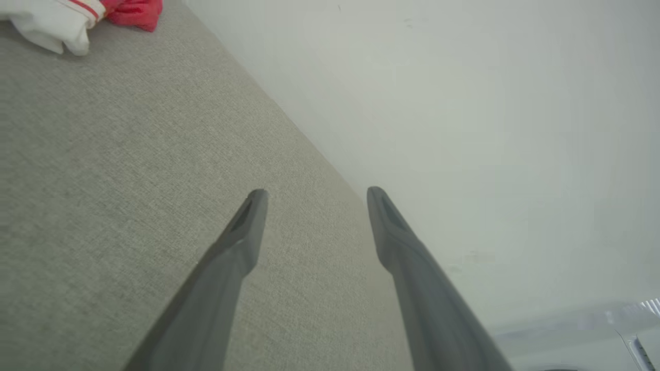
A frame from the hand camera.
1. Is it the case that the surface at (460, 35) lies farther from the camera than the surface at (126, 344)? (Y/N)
Y.
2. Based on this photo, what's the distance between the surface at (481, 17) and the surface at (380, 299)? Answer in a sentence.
The distance from the surface at (481, 17) to the surface at (380, 299) is 555 millimeters.
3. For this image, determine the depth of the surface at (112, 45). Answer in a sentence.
In camera coordinates, the surface at (112, 45) has a depth of 213 millimeters.
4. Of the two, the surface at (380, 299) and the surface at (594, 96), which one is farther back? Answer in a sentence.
Of the surface at (380, 299) and the surface at (594, 96), the more remote from the camera is the surface at (594, 96).
